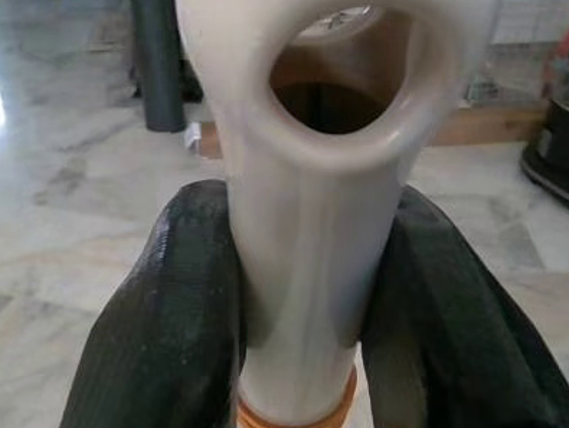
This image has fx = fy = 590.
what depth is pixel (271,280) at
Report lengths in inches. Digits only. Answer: 3.0
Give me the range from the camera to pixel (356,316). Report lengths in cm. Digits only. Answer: 8.5
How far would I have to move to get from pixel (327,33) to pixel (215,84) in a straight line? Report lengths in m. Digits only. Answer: 0.015
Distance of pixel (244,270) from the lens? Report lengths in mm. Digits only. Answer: 79
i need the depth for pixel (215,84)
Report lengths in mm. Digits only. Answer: 61
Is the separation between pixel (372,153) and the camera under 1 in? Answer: No
